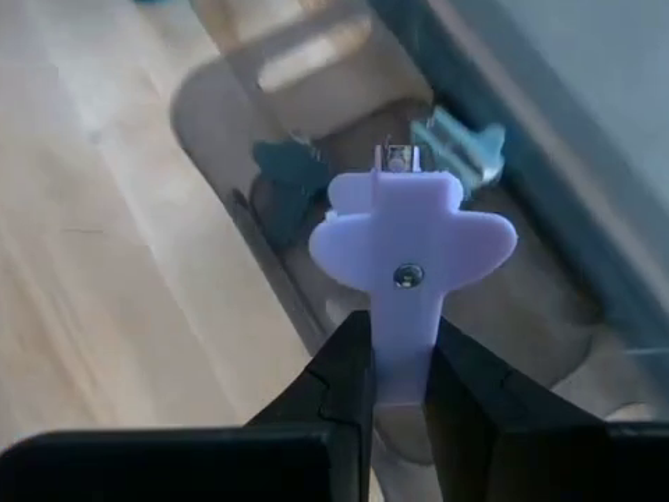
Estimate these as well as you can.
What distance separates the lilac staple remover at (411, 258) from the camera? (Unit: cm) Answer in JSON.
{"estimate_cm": 7.5}

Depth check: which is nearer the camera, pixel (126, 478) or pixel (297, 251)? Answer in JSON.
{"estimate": "pixel (126, 478)"}

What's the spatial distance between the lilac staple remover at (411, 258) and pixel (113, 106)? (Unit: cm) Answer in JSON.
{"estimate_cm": 25.6}

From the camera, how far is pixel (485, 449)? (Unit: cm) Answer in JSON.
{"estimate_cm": 6.2}

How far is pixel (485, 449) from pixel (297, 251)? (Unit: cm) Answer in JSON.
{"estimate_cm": 18.6}

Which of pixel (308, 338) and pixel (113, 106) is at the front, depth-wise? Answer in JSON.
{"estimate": "pixel (308, 338)"}

